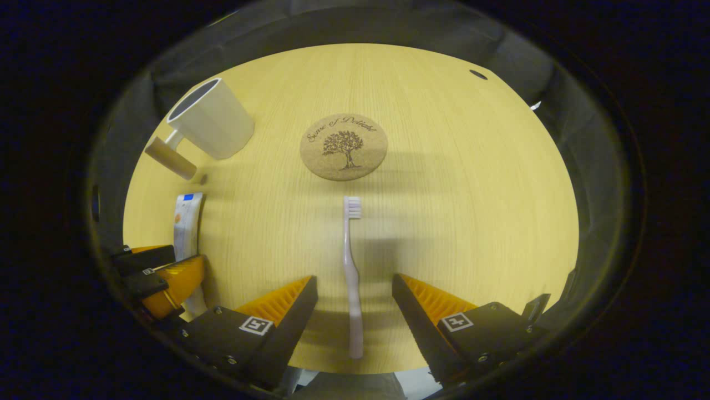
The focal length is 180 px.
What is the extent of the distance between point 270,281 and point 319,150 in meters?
0.165

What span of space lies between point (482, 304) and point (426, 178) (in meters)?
0.176

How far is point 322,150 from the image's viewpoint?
0.594ft

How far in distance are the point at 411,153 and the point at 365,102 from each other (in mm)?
108

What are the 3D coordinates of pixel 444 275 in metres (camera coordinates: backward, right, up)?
(-0.145, 0.085, -0.078)

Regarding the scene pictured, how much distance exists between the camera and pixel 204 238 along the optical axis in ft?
0.529

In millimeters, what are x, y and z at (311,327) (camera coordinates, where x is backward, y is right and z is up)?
(-134, -45, -140)

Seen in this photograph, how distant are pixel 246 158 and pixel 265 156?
0.030 meters

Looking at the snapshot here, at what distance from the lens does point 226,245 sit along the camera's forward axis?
0.159 m

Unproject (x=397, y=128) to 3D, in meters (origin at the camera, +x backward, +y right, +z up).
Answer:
(-0.189, 0.050, 0.102)

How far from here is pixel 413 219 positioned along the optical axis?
161 mm

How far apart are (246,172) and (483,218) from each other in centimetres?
27.8

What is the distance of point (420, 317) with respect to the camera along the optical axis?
0.082 m

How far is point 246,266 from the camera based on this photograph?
0.153m

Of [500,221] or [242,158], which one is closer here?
[500,221]

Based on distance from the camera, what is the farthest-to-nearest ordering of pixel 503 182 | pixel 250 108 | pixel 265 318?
pixel 250 108 > pixel 503 182 > pixel 265 318

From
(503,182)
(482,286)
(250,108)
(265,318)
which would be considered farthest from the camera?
(250,108)

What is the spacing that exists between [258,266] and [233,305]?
78mm

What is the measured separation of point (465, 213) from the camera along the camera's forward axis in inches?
6.28

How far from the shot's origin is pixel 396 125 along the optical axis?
19.1 cm

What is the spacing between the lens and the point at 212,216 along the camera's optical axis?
169 millimetres

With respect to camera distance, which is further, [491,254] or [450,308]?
[491,254]

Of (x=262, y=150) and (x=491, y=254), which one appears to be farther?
(x=262, y=150)
